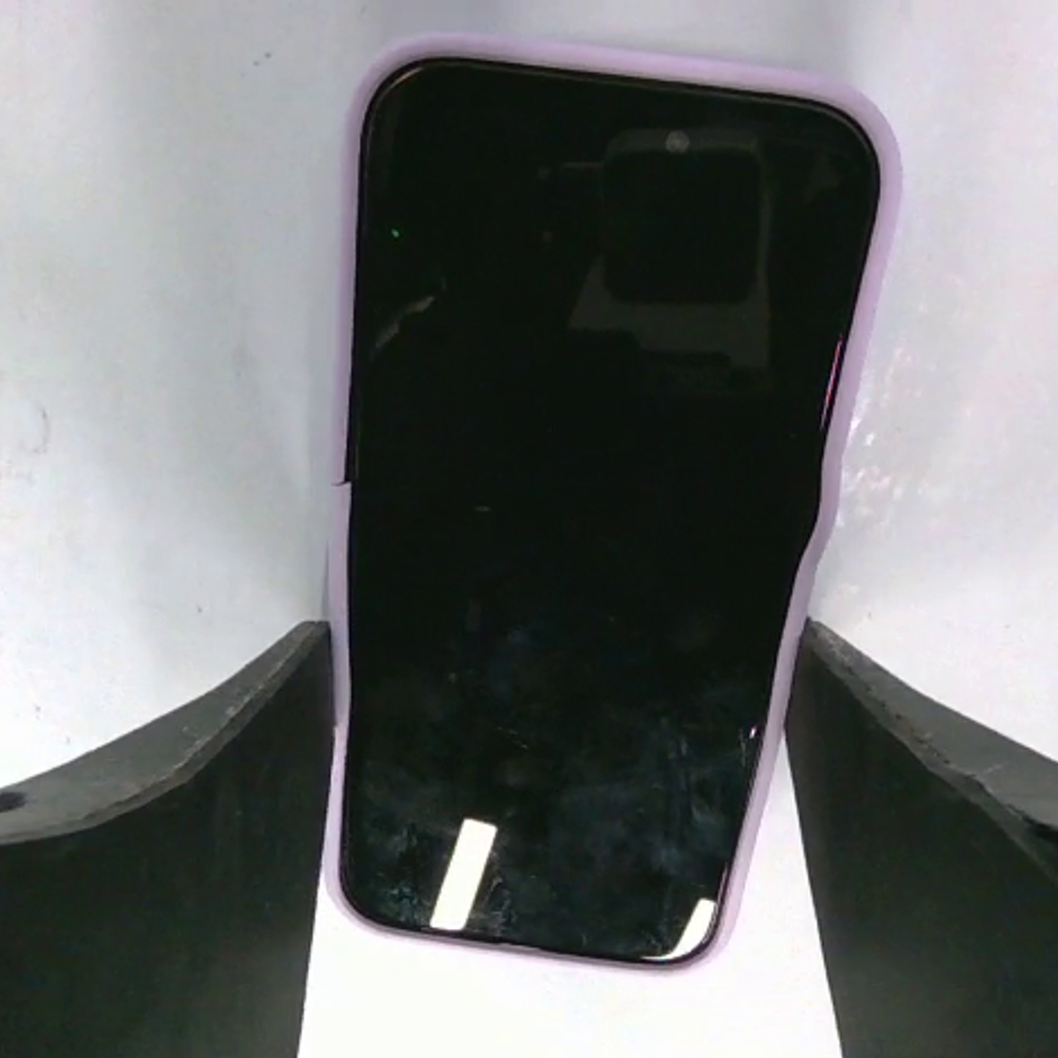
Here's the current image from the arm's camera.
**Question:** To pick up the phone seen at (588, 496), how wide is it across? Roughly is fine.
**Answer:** I'd say 8 centimetres.

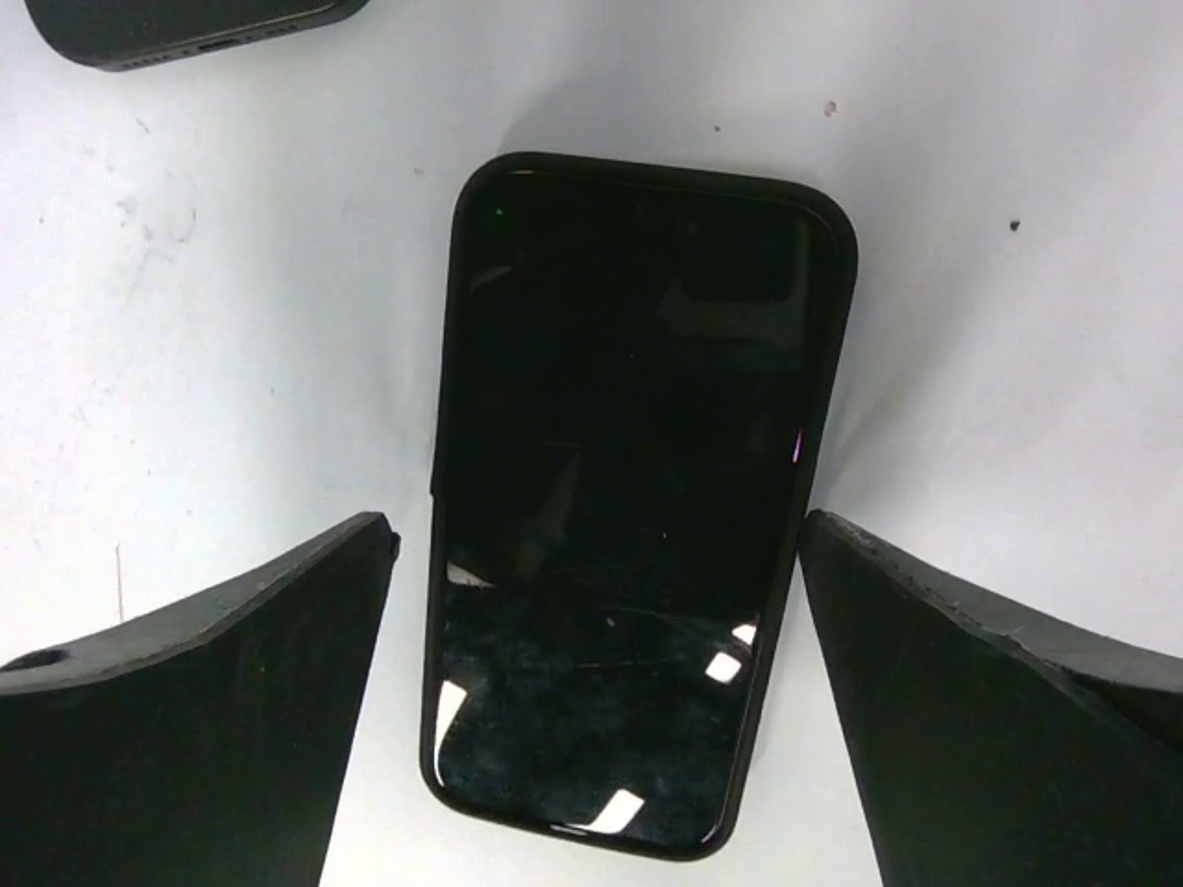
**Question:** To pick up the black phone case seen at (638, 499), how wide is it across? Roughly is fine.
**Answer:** I'd say 8 centimetres.

